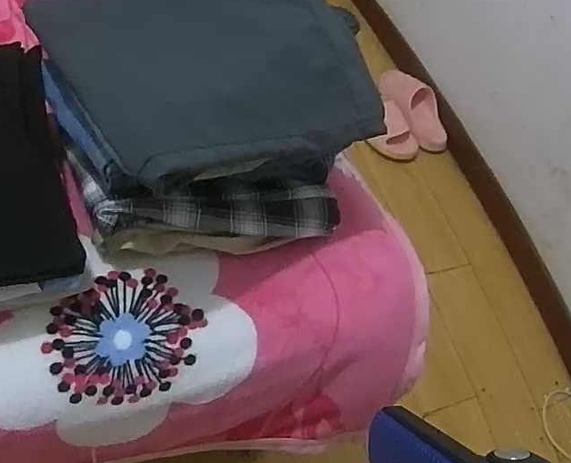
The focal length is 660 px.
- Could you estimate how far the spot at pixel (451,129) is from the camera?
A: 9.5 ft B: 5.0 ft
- B
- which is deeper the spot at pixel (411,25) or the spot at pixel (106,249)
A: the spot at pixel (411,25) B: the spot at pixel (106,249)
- A
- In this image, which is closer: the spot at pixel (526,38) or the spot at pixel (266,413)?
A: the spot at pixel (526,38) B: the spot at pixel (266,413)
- B
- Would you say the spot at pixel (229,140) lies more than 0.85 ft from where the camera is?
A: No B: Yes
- B
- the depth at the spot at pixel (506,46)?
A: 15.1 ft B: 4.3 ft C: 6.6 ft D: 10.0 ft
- B
